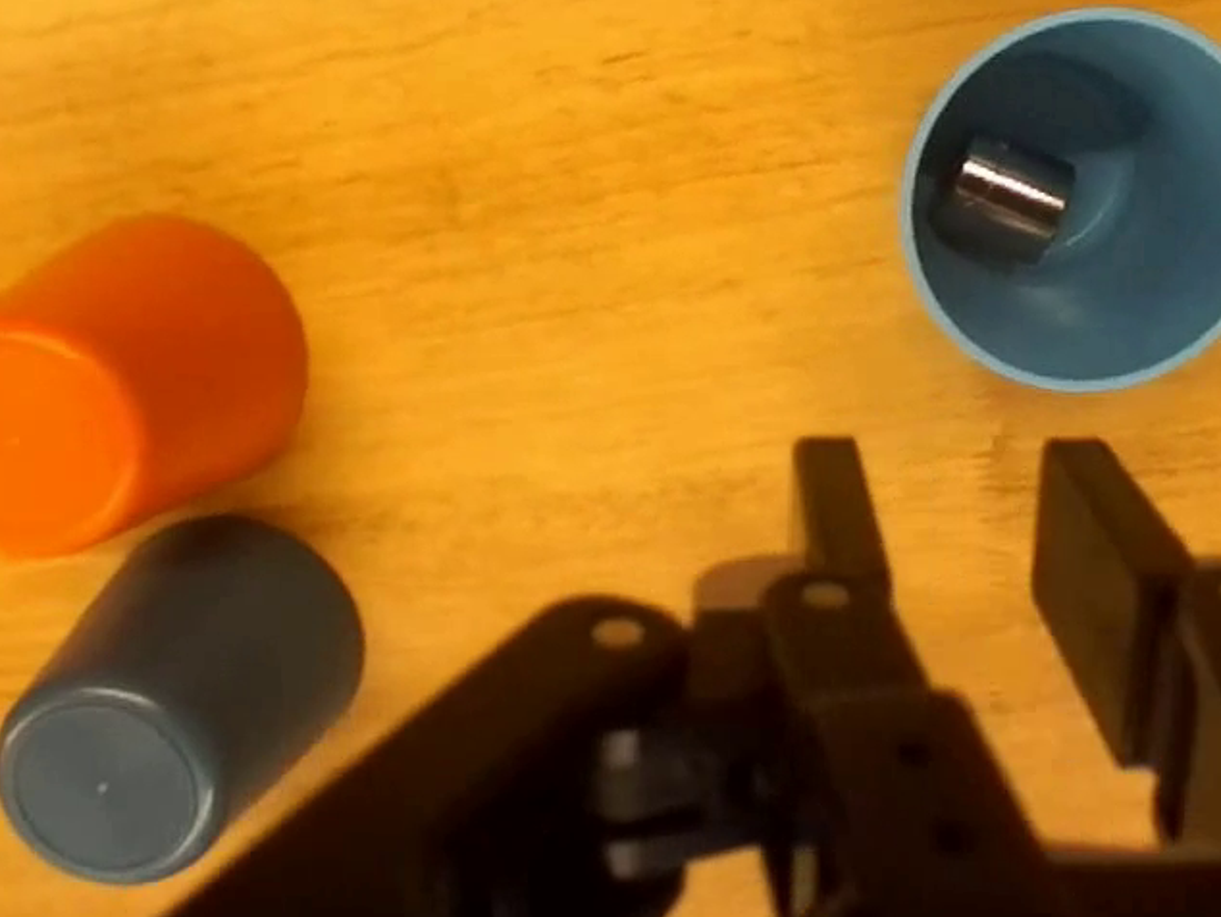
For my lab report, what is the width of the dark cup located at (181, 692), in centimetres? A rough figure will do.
6 centimetres
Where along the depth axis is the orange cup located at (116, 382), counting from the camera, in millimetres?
308 millimetres
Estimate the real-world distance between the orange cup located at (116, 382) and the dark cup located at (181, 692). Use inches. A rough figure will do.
3 inches
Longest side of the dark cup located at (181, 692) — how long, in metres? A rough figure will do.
0.10 metres
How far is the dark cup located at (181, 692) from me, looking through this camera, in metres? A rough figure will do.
0.32 metres
